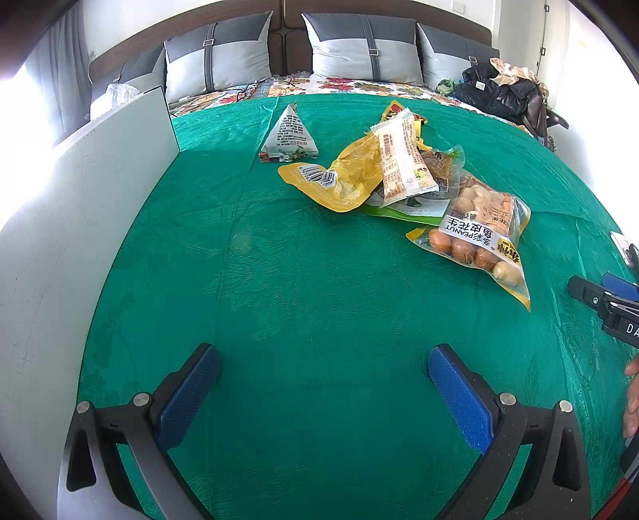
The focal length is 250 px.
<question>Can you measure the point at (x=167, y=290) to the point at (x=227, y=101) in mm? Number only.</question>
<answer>857</answer>
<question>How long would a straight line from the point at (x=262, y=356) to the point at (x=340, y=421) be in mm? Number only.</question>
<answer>49</answer>
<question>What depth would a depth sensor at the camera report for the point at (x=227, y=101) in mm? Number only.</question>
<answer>668</answer>
